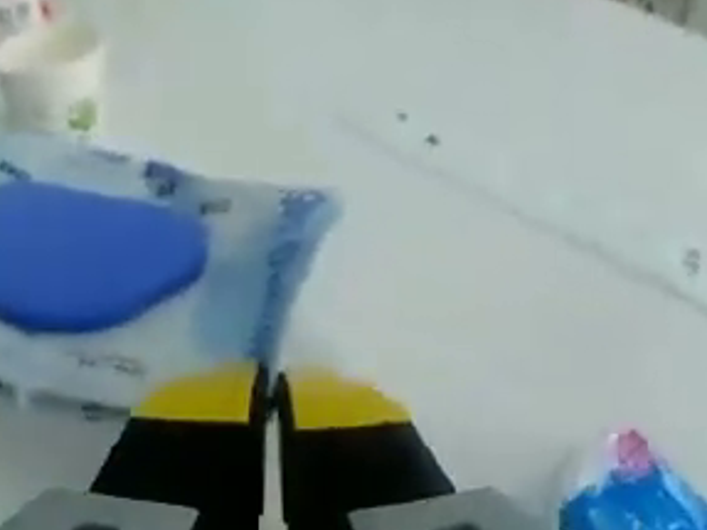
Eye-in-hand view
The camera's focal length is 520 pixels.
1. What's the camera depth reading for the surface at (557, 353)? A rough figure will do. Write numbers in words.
nine inches
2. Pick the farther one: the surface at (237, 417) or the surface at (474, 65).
the surface at (474, 65)
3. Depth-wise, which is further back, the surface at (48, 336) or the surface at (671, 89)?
the surface at (671, 89)
